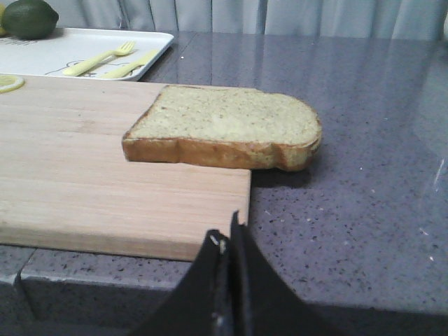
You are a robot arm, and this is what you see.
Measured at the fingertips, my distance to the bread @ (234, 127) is 15.8 centimetres.
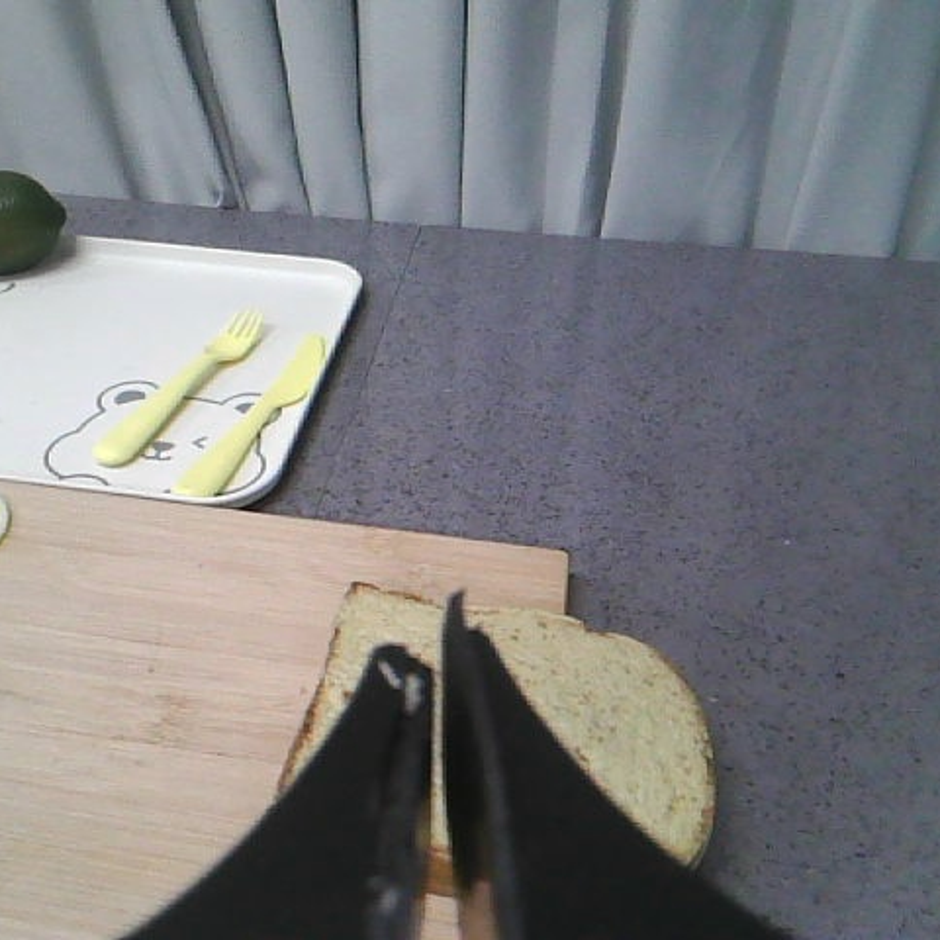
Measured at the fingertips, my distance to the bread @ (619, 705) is 24.9 centimetres.
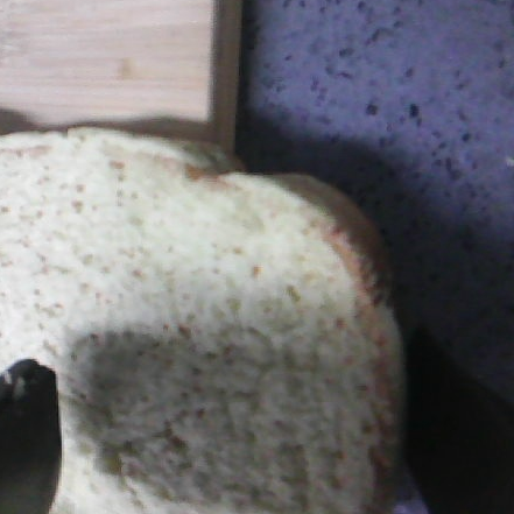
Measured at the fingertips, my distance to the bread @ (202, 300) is 2.0 centimetres.
